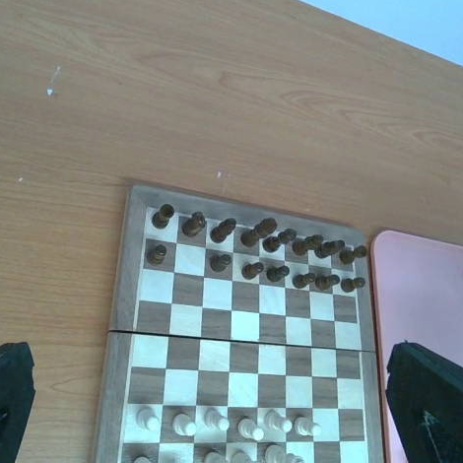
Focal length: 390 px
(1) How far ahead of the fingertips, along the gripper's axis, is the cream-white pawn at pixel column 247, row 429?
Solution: 16.2 cm
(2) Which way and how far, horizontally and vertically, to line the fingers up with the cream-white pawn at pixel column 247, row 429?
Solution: right 3.3 cm / down 23.2 cm
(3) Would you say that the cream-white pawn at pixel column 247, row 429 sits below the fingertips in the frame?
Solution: yes
